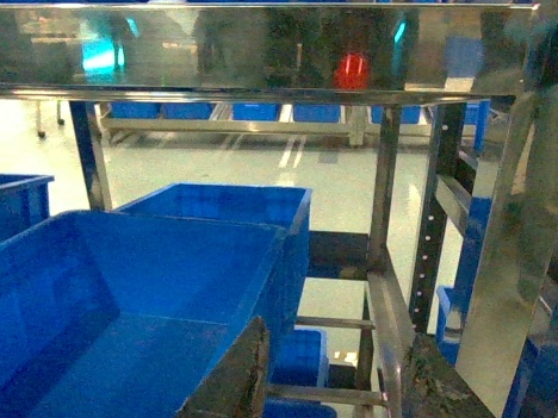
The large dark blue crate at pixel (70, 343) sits 25.0 inches from the camera.
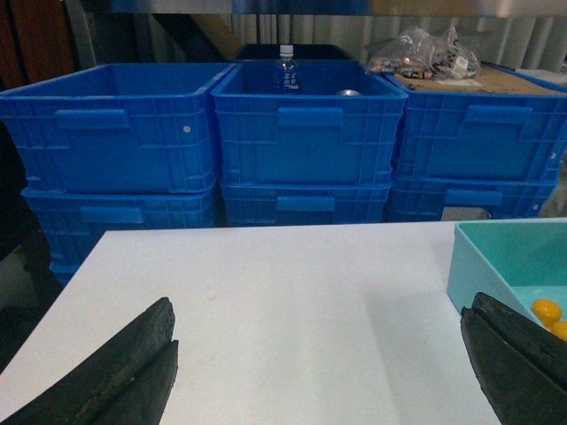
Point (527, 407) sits 3.2 inches from the camera.
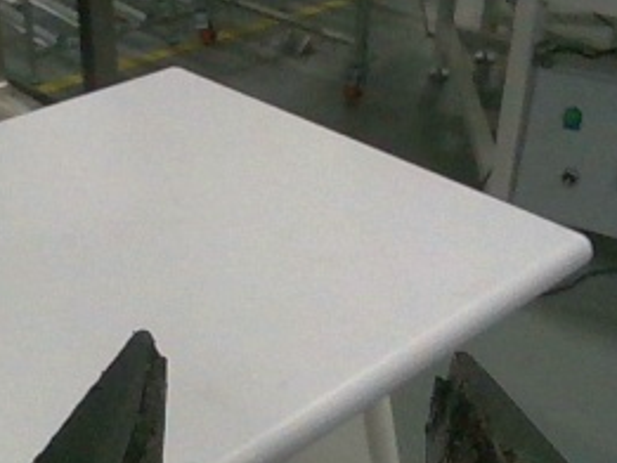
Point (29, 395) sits 20.7 inches from the camera.
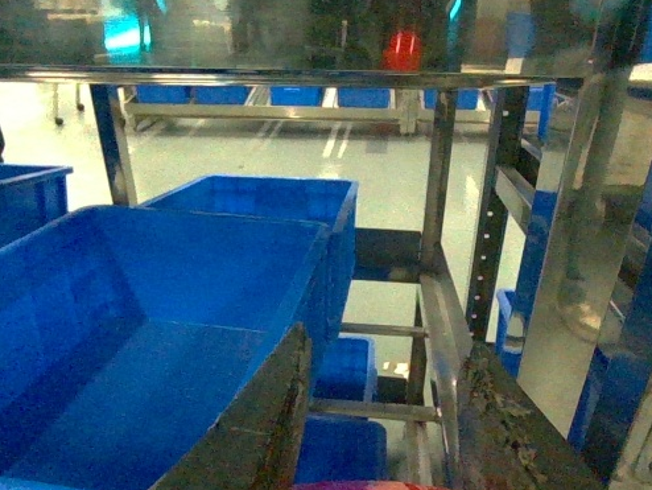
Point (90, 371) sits 24.2 inches from the camera.
